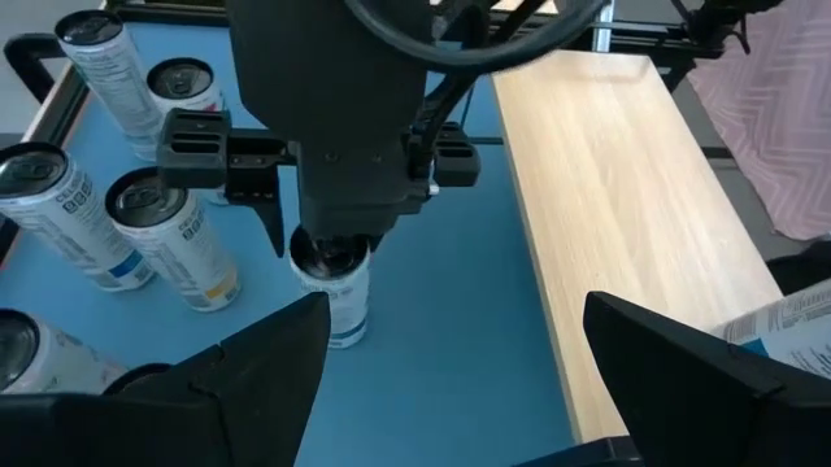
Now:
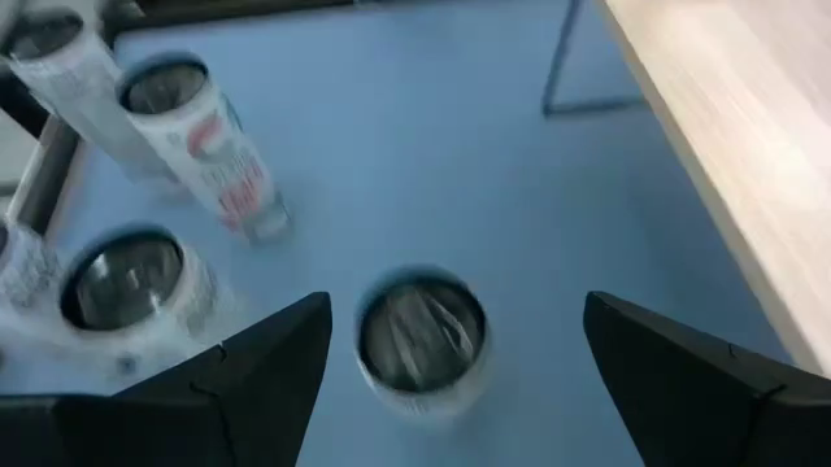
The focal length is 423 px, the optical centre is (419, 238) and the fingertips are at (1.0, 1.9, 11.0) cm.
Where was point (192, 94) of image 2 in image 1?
[200, 91]
